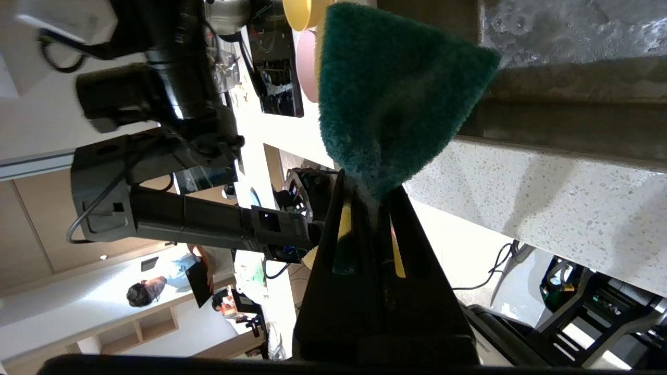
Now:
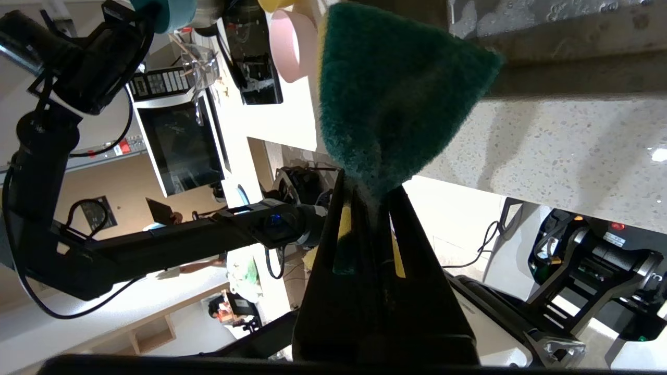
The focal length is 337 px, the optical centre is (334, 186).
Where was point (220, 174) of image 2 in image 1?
[233, 175]
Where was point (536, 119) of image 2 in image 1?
[573, 176]
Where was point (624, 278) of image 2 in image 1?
[641, 314]
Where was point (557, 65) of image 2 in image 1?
[590, 106]
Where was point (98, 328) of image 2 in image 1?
[104, 315]
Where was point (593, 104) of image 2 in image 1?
[637, 172]
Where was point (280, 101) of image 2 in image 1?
[299, 115]
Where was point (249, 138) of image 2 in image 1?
[265, 145]
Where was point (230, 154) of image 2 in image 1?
[244, 157]
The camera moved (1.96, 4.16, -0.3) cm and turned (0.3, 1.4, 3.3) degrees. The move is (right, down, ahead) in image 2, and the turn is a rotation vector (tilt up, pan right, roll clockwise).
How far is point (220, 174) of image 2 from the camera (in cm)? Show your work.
In image 1: (233, 175)
Lens distortion: small
Without the rotation = (233, 175) rotated by (-0.3, -1.4, -3.3) degrees = (224, 183)
Parallax in y = 183 - 174 = 9 px, too small to triangulate
Depth ≈ 150.9 cm
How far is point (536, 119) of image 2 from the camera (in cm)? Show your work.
In image 1: (573, 176)
Lens distortion: small
Without the rotation = (573, 176) rotated by (-0.3, -1.4, -3.3) degrees = (560, 165)
Parallax in y = 165 - 119 = 46 px
Pixels from centre = 165 - 186 = -21 px
Depth = (focal length · move down - pixels from centre · move ahead) / parallax = (337 · 4.16 - (-21) · (-0.3)) / 46 = (1401.92 - 6.3) / 46 = 1395.62 / 46 = 30.3 cm
